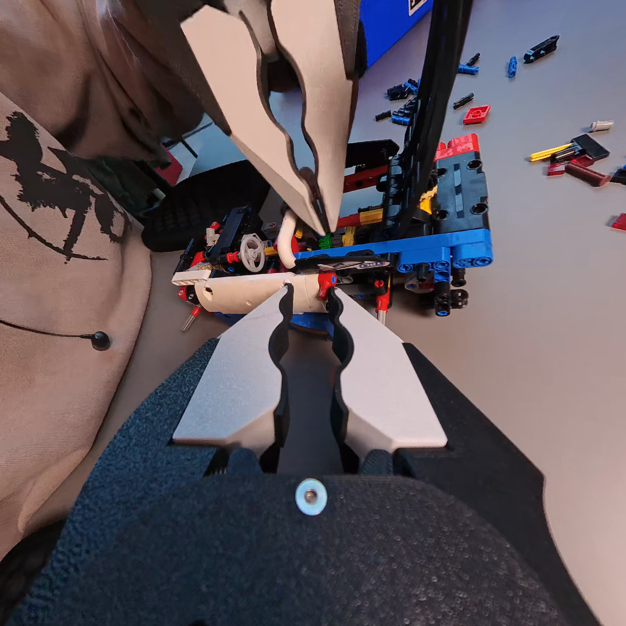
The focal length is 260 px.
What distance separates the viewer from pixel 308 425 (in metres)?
0.154

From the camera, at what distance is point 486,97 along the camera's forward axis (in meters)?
0.229

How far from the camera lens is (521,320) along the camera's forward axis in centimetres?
13.6

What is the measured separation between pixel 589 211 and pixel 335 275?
0.488ft

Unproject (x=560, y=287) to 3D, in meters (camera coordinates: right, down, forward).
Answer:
(0.128, -0.013, 0.136)

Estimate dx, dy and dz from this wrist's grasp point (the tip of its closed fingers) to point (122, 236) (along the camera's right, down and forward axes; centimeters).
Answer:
(-21.7, -7.3, 14.6)

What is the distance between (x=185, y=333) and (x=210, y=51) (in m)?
0.198

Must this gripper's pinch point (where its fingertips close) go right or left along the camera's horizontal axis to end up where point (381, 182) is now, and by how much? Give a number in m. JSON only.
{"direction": "right", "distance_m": 0.042}

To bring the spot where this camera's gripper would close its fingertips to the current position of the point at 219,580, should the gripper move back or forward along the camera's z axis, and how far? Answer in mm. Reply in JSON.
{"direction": "back", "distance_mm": 113}

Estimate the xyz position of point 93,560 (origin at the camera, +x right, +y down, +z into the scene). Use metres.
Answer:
(-0.035, 0.040, 0.042)

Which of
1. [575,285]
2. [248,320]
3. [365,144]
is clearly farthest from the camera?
[365,144]

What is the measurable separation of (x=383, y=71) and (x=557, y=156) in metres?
0.268

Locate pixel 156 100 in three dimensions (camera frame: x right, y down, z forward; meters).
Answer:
(-0.159, -0.217, 0.268)

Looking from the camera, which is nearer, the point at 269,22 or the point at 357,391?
the point at 357,391

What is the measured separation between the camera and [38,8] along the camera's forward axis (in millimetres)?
224

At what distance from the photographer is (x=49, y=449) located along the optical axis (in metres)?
0.195

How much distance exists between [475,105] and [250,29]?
0.218 m

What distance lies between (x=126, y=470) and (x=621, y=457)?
16.5 centimetres

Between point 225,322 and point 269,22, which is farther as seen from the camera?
point 225,322

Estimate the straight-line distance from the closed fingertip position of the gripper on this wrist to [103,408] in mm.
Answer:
217

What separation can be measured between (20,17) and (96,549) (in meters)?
0.392

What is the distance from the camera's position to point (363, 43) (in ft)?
0.385

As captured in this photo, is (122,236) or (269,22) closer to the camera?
(269,22)

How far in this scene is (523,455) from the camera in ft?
0.361

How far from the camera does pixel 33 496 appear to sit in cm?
19.7

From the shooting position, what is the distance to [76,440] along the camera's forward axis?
207 millimetres

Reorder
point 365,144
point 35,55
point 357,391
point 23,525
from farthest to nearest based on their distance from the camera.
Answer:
point 35,55 → point 23,525 → point 365,144 → point 357,391
